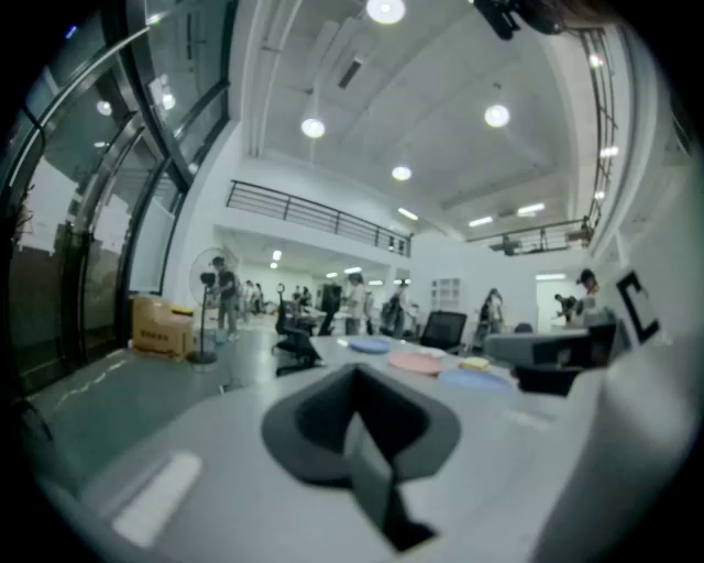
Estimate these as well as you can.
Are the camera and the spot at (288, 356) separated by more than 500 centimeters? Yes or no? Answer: no
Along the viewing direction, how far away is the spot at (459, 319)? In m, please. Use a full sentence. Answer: The spot at (459, 319) has a depth from the camera of 1.535 meters.
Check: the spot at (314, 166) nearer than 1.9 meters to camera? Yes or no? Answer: no
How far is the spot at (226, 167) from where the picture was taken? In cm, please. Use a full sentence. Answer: From the viewpoint of this photo, the spot at (226, 167) is 259.7 centimeters away.
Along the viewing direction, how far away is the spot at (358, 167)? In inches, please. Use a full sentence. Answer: The spot at (358, 167) sits 188.4 inches from the camera.
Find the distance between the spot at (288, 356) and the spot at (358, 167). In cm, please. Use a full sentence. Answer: The estimated distance from the spot at (358, 167) to the spot at (288, 356) is 560.6 centimeters.
